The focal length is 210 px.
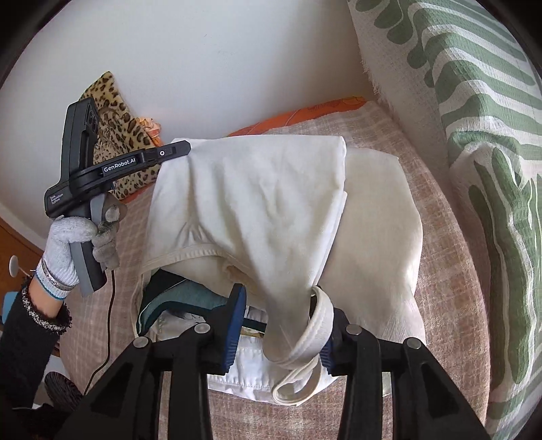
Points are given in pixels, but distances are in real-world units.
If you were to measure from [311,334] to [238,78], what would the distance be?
508 millimetres

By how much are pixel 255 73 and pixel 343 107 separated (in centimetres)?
21.4

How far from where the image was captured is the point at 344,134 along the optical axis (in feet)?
0.872

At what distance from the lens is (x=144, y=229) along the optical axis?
1.129 ft

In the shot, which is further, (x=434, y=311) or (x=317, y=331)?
(x=434, y=311)

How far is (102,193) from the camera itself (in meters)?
0.138

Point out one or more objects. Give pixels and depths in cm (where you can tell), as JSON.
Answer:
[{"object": "green-striped pillow", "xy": [481, 112]}, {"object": "white garment", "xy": [257, 210], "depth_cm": 14.6}, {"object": "checked bed cover", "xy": [450, 270]}, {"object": "leopard cushion", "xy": [115, 135], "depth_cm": 38.1}]

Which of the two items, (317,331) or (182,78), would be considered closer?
(317,331)

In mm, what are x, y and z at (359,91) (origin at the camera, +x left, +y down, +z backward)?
(-209, -343, -380)

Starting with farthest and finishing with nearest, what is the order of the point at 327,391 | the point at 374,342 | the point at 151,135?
the point at 151,135
the point at 327,391
the point at 374,342

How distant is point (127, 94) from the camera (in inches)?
13.98

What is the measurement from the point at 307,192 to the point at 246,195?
46mm

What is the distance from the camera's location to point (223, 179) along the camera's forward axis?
0.172 meters

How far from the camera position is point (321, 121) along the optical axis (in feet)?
1.010

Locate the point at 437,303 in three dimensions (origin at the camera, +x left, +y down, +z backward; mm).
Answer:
(-140, 58, -129)

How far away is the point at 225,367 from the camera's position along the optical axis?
0.198 ft

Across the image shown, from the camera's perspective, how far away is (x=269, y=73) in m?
0.367

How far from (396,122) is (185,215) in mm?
333
